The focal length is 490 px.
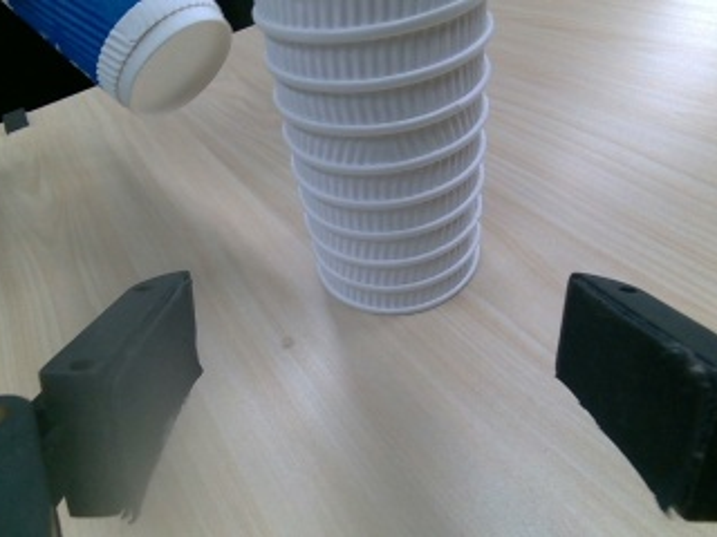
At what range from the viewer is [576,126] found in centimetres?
30.3

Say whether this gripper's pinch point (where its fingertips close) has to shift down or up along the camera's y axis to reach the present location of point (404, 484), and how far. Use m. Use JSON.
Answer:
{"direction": "down", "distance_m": 0.066}

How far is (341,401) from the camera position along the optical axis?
0.189 metres

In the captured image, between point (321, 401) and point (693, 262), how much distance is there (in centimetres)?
17.0

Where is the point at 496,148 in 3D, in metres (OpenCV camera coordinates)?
(0.083, -0.072, 0.298)

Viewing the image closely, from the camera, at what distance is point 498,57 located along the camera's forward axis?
385mm

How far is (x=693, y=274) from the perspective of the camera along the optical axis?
21.3cm

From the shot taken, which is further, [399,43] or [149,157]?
[149,157]

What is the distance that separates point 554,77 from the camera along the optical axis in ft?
1.148

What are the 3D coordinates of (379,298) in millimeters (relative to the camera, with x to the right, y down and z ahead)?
(9, 13, 210)

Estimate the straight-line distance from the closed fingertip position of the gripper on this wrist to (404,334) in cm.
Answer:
9.9

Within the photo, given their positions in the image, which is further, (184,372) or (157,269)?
(157,269)

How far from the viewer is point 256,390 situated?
0.197 metres

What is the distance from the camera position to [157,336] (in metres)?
0.078

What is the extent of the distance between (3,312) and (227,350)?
5.48 inches

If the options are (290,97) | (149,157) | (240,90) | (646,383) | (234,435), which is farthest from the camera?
(240,90)

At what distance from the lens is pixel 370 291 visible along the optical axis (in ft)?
0.682

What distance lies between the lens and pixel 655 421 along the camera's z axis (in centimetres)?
7.6

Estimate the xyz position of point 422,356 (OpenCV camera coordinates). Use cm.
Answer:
(2.6, 3.6, 19.9)

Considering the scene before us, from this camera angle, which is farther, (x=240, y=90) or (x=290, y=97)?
(x=240, y=90)

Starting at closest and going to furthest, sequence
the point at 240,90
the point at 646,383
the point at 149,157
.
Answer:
the point at 646,383 → the point at 149,157 → the point at 240,90

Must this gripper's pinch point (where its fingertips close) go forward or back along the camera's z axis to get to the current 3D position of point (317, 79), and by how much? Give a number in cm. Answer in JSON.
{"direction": "forward", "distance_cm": 3.3}

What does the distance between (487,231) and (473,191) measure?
0.195 feet

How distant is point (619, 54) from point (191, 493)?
15.46 inches

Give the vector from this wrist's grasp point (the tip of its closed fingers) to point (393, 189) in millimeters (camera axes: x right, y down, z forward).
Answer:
(9, -34, 57)

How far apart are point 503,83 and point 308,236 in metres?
0.196

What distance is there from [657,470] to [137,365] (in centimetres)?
8.0
